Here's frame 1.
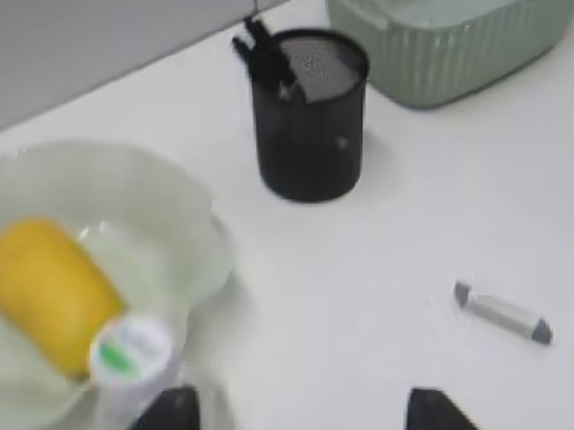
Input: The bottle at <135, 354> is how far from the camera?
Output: It's 26.0cm away.
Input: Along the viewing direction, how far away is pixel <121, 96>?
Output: Depth: 61.3cm.
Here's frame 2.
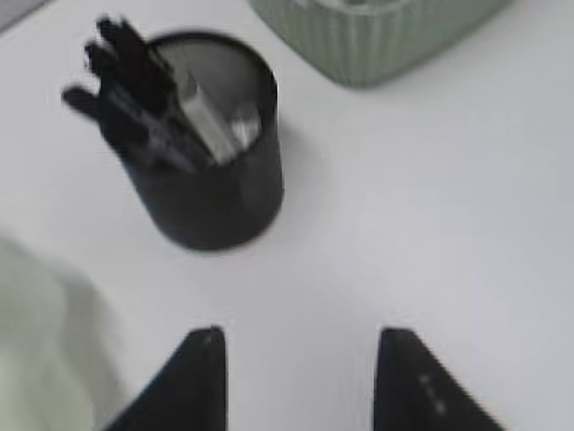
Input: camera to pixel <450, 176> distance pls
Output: I'd say 41.8cm.
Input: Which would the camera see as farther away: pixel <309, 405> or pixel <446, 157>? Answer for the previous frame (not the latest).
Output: Pixel <446, 157> is further.
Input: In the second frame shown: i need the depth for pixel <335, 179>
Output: Roughly 42.0cm.
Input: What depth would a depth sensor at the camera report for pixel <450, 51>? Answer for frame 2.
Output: It's 45.5cm away.
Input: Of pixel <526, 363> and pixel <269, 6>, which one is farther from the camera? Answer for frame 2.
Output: Pixel <269, 6> sits farther back.
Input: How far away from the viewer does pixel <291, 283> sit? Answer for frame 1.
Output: I'd say 48.6cm.
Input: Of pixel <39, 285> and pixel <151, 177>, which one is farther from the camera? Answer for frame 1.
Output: Pixel <151, 177>, it's more distant.
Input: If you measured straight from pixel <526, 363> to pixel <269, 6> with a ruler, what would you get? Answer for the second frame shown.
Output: 24.6cm or so.
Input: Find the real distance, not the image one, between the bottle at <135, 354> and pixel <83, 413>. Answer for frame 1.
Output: I'd say 19.5cm.
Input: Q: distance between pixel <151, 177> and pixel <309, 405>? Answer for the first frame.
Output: roughly 18.3cm
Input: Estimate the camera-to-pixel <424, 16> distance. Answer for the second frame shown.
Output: About 38.1cm.
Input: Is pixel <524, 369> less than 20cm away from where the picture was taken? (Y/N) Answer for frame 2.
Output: N
